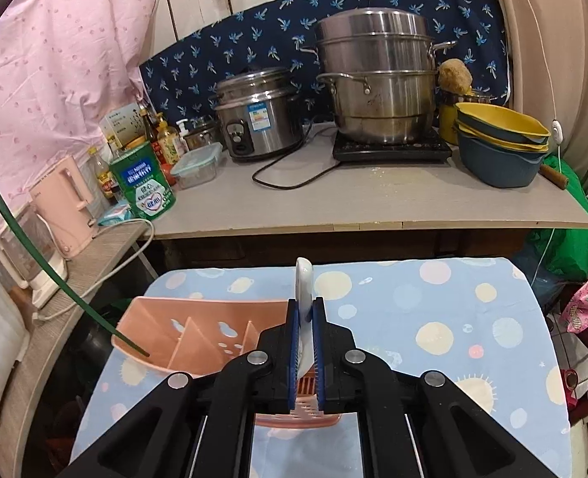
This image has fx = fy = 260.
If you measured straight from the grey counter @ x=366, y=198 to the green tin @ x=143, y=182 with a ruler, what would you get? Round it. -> Estimated: 20 inches.
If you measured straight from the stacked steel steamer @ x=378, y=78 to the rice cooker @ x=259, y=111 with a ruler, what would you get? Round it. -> Estimated: 13 inches.
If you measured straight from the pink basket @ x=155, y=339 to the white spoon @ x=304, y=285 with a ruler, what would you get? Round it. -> Estimated: 8 inches.
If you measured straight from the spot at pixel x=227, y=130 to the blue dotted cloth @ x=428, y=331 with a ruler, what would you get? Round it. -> Estimated: 27 inches.
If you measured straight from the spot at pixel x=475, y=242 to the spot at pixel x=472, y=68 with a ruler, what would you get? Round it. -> Estimated: 23 inches.
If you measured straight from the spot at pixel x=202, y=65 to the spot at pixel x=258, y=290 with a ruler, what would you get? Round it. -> Estimated: 36 inches.
